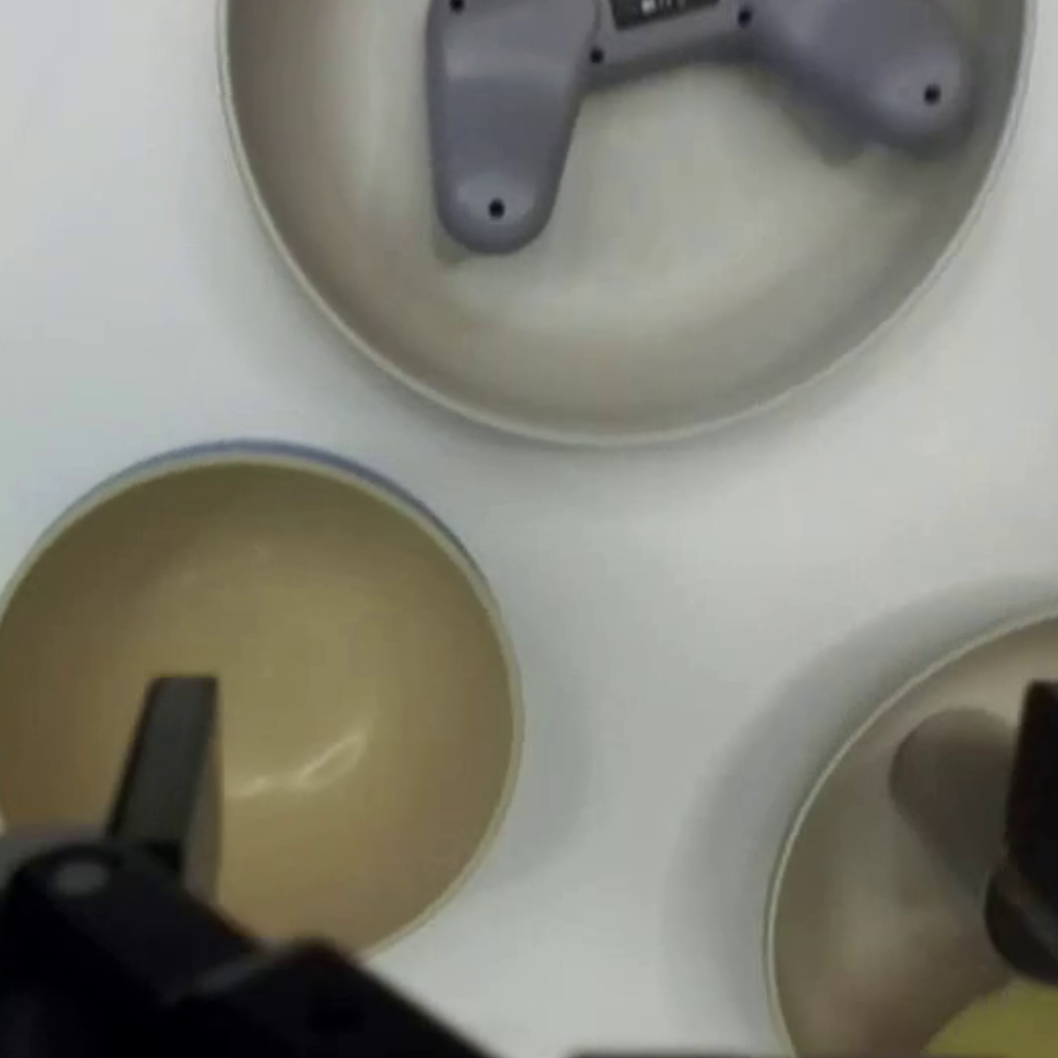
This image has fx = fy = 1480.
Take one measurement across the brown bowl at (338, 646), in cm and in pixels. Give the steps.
True size ≈ 14.7 cm
Opposite edges: (11, 582), (515, 781)
Size in pixels = sqrt((515 - 11)^2 + (781 - 582)^2) = 542 px
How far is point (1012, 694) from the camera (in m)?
0.492
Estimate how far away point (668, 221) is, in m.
0.454
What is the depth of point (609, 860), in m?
0.519
